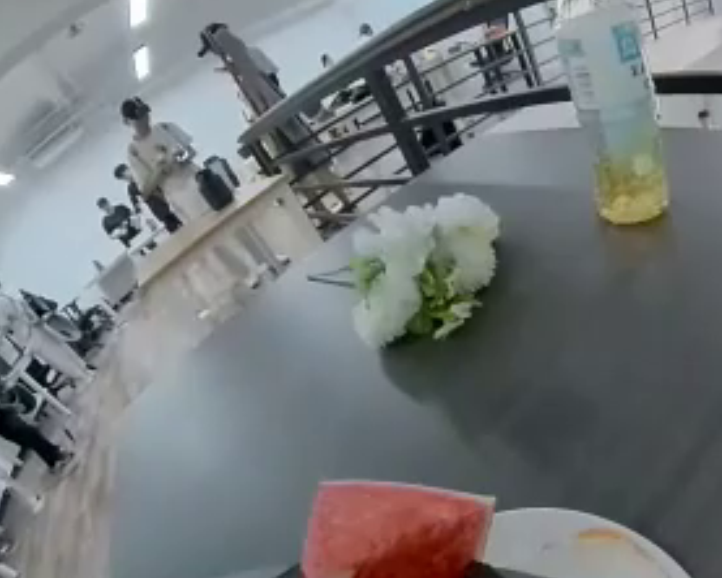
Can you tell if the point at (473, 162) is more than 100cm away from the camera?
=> No.
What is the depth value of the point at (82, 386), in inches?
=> The camera is 157.0in from the point at (82, 386).
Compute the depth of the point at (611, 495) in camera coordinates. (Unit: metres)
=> Estimated at 0.146m.
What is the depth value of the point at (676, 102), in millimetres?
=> Close to 4574mm.
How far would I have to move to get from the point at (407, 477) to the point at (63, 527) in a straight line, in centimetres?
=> Around 285.5cm, point to point.
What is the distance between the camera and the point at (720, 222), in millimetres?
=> 250mm, roughly.
